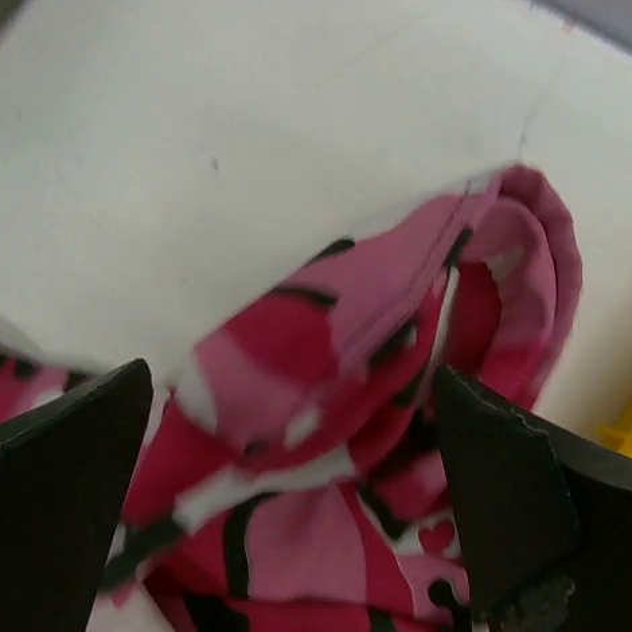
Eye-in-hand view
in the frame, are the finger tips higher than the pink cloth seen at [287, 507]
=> Yes.
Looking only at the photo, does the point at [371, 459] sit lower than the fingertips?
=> Yes.
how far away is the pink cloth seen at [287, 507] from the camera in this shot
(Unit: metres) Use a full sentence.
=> From the viewpoint of this photo, the pink cloth seen at [287, 507] is 0.270 m away.
